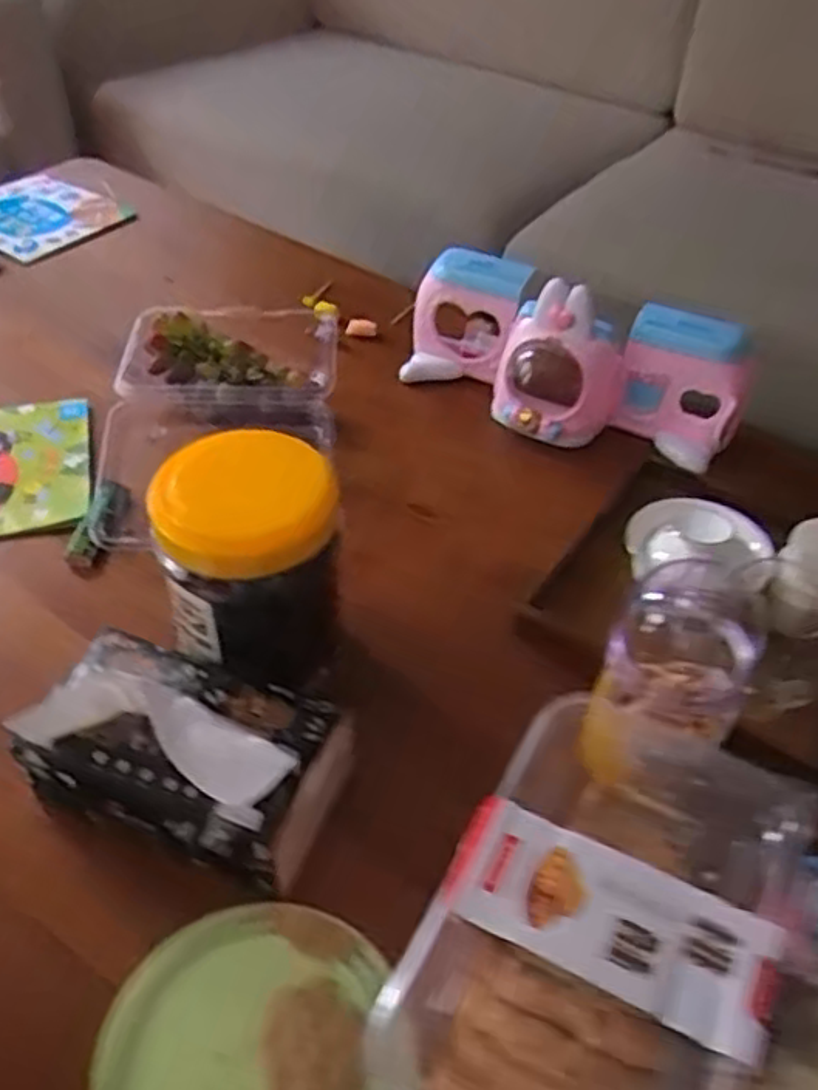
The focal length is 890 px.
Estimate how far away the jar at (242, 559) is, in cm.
50.4
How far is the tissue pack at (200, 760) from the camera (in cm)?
46.6
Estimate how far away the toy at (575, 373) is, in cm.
68.1
